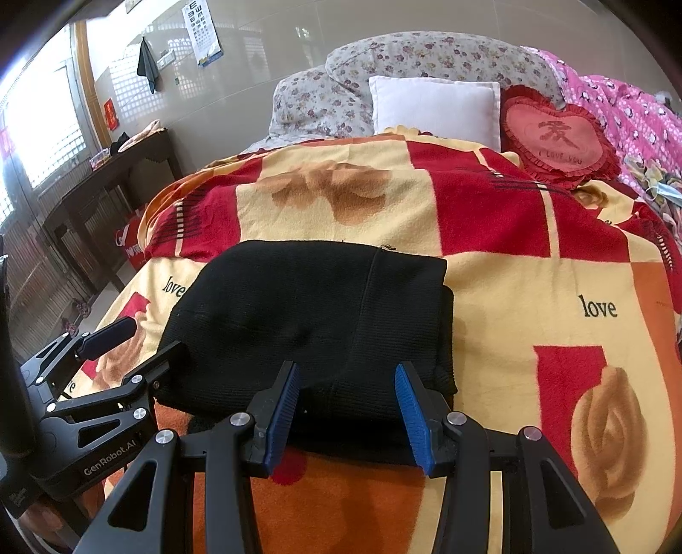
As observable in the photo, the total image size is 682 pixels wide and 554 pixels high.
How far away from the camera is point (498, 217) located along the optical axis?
0.22 meters

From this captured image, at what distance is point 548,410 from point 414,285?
140 millimetres

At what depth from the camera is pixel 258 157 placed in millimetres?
422

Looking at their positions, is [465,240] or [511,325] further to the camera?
[465,240]

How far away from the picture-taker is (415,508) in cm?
11.7

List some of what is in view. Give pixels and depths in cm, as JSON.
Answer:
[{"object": "pants", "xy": [307, 315], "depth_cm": 17.4}]

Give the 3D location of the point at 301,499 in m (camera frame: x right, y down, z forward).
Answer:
(-0.026, 0.124, 0.130)

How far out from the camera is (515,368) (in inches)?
6.40

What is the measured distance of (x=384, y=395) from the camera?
13.3 cm

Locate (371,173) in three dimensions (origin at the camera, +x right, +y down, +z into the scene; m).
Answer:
(0.032, -0.143, 0.266)

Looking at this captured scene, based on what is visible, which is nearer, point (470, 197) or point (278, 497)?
point (278, 497)

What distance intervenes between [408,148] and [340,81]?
59.2 centimetres

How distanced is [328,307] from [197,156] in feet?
5.67

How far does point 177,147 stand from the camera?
125.9 centimetres

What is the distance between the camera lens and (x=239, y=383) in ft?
0.48

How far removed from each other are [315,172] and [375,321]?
0.22 meters

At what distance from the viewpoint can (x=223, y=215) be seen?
1.088 feet

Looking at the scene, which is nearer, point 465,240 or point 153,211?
point 465,240
